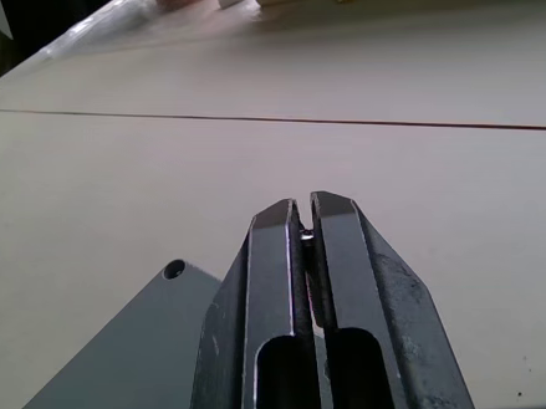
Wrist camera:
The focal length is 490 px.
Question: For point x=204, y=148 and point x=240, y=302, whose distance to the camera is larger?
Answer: Point x=204, y=148

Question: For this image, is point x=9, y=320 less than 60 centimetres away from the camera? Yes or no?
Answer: Yes

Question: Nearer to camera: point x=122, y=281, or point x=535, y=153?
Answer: Point x=535, y=153

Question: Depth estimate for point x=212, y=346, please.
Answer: Around 6.9 centimetres

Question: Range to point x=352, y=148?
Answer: Around 25.5 centimetres

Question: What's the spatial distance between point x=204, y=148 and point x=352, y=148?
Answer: Around 10.2 centimetres

